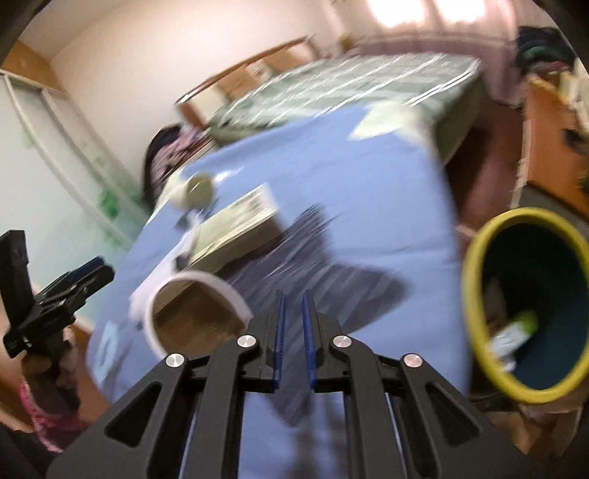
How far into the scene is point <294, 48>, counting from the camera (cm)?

Roughly 216.0 centimeters.

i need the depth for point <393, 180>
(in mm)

I'd estimate 238 millimeters.

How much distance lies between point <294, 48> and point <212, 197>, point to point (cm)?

Straight line: 296.1 centimeters.

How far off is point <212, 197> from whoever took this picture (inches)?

Maybe 14.9 inches.

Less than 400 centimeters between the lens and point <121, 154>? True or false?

true

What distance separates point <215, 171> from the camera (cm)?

47.8 centimeters from the camera.

